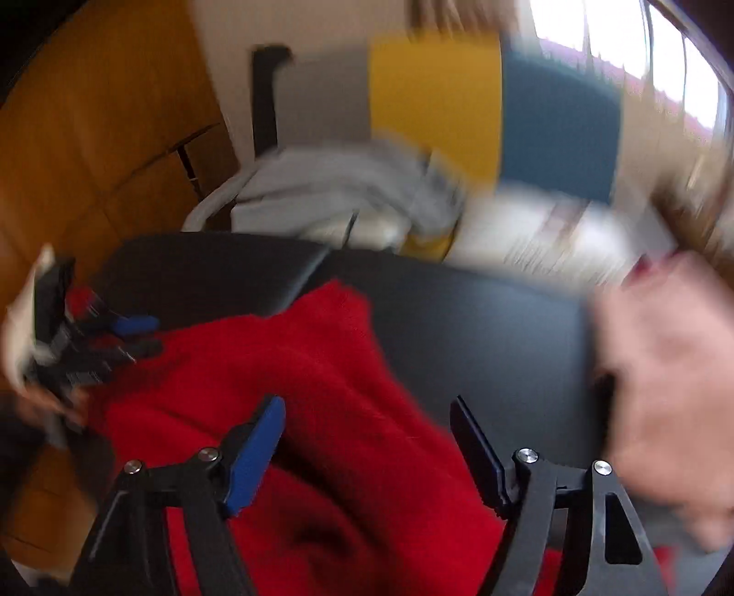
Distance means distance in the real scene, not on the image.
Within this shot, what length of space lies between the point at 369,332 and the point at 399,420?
3.83 inches

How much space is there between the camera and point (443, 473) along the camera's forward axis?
0.188 m

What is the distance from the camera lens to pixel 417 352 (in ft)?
0.903

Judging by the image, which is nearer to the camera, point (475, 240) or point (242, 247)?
point (242, 247)

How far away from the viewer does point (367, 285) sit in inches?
12.70

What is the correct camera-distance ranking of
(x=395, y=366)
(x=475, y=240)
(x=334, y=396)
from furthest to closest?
(x=475, y=240) > (x=395, y=366) > (x=334, y=396)

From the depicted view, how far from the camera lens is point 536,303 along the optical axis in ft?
1.003

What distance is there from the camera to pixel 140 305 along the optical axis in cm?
31.2

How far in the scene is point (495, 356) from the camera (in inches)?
10.62

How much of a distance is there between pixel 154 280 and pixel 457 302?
425 mm

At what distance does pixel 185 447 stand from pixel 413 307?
0.858 feet

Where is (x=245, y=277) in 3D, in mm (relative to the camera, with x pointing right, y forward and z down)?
(-151, 331, -54)

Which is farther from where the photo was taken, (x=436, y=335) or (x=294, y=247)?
(x=294, y=247)

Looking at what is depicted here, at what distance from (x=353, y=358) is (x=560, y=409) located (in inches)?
8.77

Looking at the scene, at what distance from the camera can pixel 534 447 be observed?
214mm

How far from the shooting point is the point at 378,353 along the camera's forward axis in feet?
0.896

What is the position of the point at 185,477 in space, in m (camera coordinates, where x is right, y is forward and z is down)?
(-0.053, 0.062, 0.046)

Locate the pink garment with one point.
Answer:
(665, 376)
